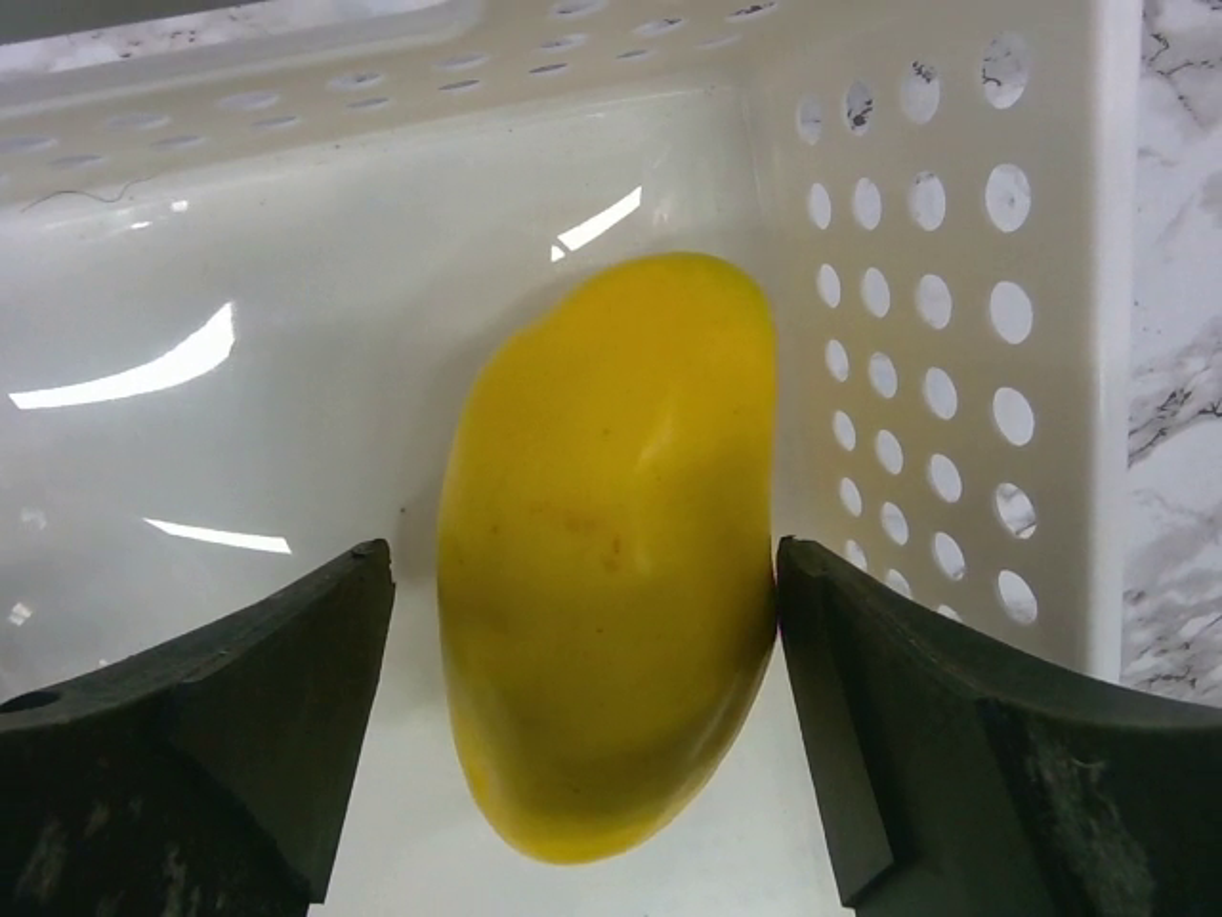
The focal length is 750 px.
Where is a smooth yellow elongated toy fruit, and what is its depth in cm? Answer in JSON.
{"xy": [604, 564], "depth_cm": 11.7}
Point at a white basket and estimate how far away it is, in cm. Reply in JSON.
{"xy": [329, 214], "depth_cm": 14.1}
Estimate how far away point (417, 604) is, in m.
0.168
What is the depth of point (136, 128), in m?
0.104
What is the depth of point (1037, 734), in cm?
5.8
